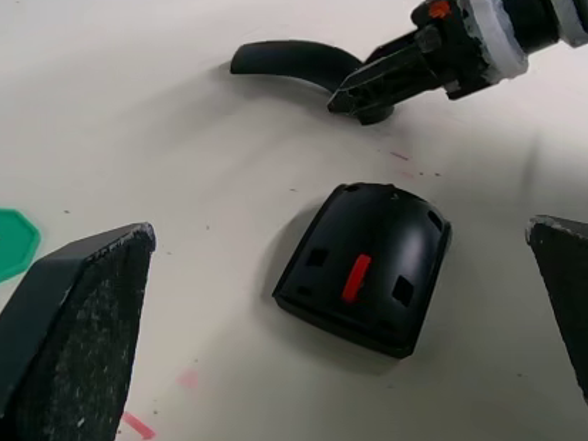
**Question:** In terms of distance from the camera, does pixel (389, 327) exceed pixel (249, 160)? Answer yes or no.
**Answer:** No.

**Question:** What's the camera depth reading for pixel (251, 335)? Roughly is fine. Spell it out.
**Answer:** Twenty-two centimetres.

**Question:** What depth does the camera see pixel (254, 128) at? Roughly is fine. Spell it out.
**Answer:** Thirty-five centimetres.

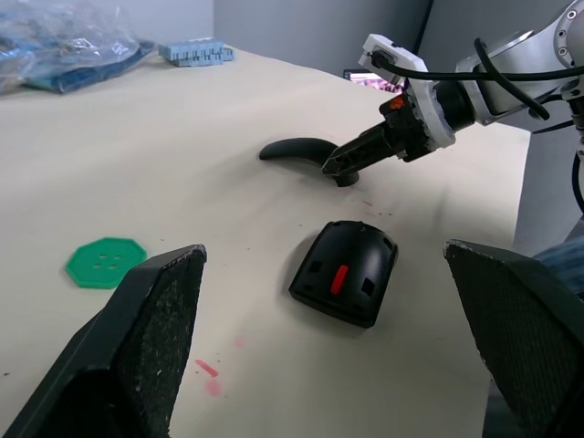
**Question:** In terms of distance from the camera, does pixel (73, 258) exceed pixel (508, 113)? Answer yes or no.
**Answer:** No.

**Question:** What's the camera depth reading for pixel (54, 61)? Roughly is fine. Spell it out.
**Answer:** Forty-eight centimetres.

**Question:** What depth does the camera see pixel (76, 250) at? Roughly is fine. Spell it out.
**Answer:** Twenty-four centimetres.

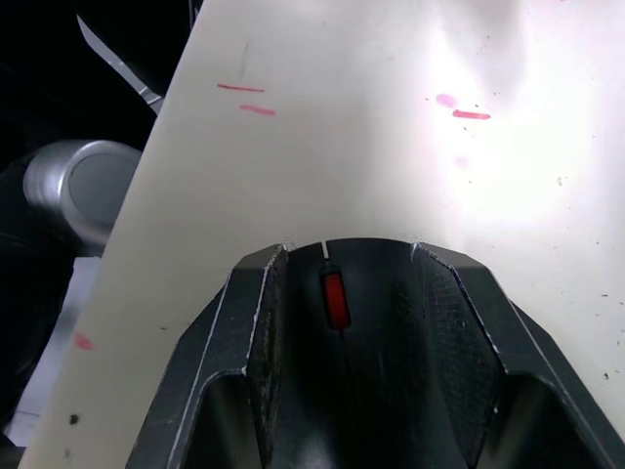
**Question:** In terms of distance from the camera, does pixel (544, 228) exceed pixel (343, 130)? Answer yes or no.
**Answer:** No.

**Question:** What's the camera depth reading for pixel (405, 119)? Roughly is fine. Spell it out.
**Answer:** Fifteen centimetres.

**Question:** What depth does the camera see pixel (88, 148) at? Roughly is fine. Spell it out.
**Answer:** Twenty-nine centimetres.

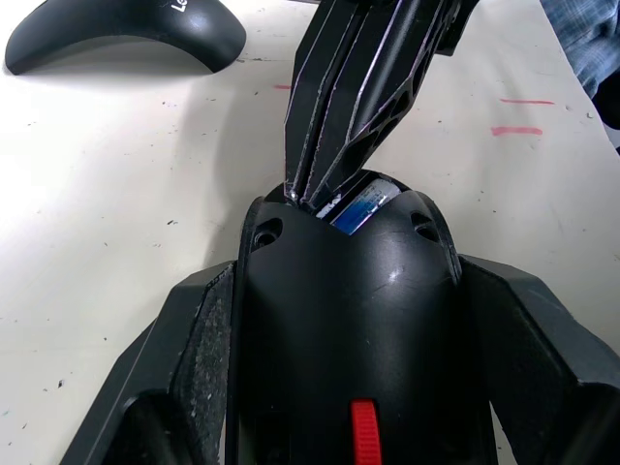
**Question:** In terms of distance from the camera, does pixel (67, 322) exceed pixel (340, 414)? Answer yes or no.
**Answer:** Yes.

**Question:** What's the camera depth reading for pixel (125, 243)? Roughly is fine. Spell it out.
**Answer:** Thirteen centimetres.

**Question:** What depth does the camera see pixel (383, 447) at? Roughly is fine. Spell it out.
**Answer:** Seven centimetres.

